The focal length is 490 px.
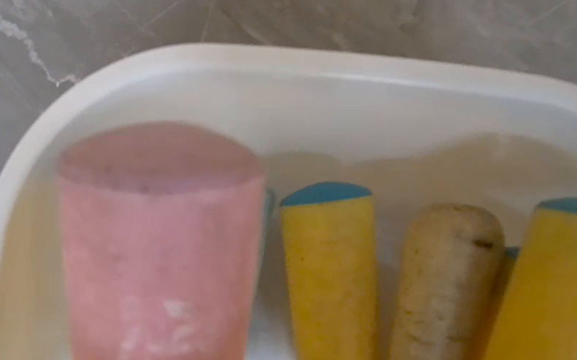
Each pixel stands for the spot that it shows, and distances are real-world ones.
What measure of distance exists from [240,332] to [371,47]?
15.5 cm

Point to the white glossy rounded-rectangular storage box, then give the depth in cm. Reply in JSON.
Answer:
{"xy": [338, 66], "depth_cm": 12.3}

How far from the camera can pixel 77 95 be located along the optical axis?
0.107 metres

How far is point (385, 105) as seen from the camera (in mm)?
130

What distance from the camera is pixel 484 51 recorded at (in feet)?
0.698

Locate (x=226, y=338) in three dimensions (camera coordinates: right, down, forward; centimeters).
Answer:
(-0.8, 1.9, 6.1)

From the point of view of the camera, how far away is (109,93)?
108 millimetres

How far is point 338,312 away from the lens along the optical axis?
0.472 feet

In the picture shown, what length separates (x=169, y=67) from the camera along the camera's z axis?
11.3 centimetres

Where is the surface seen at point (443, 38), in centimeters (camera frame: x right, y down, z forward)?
(5.0, -4.5, 21.0)

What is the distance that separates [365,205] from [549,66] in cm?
10.5

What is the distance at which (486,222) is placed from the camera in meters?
0.140

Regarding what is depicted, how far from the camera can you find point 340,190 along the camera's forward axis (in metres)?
0.148

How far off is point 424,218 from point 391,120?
26 mm

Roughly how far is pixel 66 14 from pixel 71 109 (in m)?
0.091
